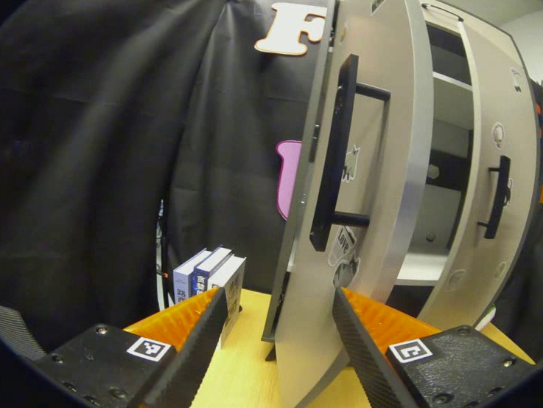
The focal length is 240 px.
**Question:** Is the separation between the spot at pixel (253, 226) and the camera under 400 millimeters?
**Answer:** No.

**Question:** How far away from the viewer does the spot at pixel (242, 306) sit, in millimetres?
**Answer:** Its depth is about 696 millimeters.

**Question:** So how far away from us is the spot at pixel (116, 111) in this picture, in millimetres?
**Answer:** It's about 402 millimeters away.

**Question:** Checking: how far is the spot at pixel (239, 145) from the spot at pixel (116, 111), in millimetres?
**Answer:** It's about 408 millimeters.

**Question:** Out of the spot at pixel (106, 287) and the spot at pixel (239, 145), which is closer in?
**Answer:** The closer one is the spot at pixel (106, 287).

**Question:** camera to the spot at pixel (160, 216) distance pls
(Unit: millimetres)
**Answer:** Approximately 668 millimeters.

**Question:** In this picture, how far from the camera is the spot at pixel (210, 88), in millimetres?
**Answer:** Looks like 654 millimeters.

